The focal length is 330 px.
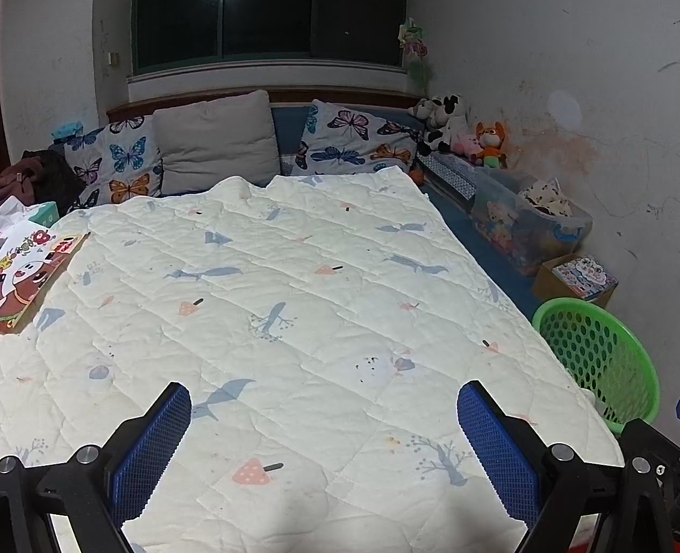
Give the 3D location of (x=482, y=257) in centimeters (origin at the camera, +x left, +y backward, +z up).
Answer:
(-49.9, -108.6, 6.8)

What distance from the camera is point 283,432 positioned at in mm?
241

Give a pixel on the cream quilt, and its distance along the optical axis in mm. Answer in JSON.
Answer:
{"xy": [269, 313], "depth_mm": 354}

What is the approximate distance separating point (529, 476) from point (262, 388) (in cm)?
25.0

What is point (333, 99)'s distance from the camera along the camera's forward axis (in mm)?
1819

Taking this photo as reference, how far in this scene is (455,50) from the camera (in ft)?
5.082

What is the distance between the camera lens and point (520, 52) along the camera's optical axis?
1.085m

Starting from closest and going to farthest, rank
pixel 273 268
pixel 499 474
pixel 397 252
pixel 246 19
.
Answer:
pixel 499 474
pixel 273 268
pixel 397 252
pixel 246 19

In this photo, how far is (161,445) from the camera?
0.241 feet

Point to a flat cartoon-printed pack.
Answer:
[22, 281]

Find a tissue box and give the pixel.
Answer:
[38,214]

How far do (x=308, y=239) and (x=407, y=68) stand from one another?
216.2 centimetres

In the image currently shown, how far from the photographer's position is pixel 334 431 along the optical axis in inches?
9.71

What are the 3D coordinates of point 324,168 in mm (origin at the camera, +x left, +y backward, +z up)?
(71, -1545, 522)

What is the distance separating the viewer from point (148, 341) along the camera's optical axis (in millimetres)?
303

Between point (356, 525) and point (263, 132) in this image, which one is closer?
point (356, 525)

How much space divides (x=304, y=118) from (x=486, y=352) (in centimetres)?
156.8

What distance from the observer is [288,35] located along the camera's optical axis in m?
1.957

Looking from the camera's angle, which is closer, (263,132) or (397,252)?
(397,252)

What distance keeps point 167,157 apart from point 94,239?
117.6cm
